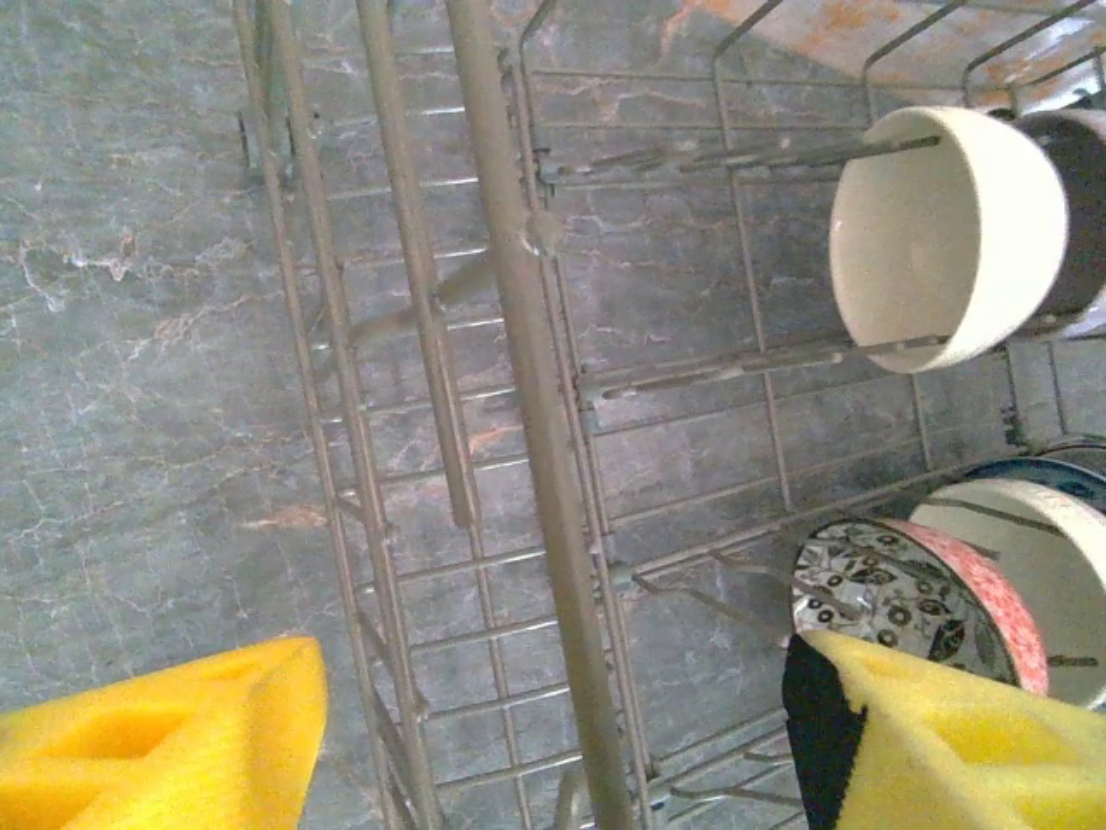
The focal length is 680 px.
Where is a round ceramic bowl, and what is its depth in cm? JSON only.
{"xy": [946, 232], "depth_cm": 31.4}
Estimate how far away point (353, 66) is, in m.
0.31
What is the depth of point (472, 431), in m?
0.33
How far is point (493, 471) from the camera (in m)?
0.33
